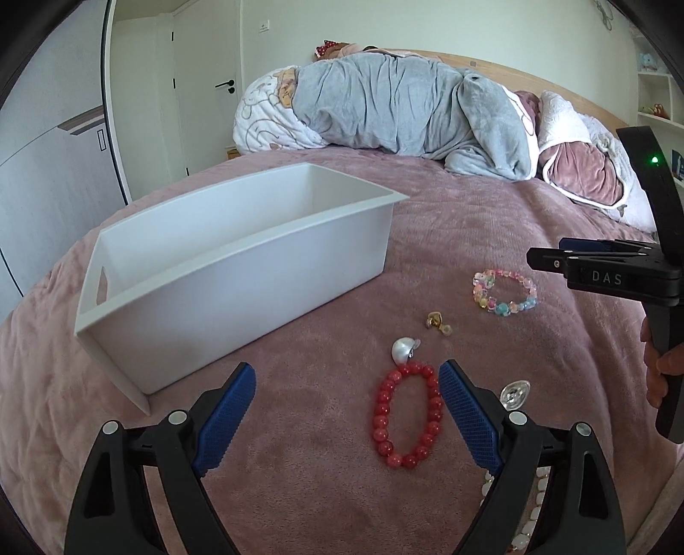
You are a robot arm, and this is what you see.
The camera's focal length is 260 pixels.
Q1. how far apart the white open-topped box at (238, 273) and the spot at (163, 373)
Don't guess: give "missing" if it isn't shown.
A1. 10.4 cm.

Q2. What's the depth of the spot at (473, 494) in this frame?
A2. 10.9 cm.

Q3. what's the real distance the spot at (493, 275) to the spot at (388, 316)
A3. 13.8 cm.

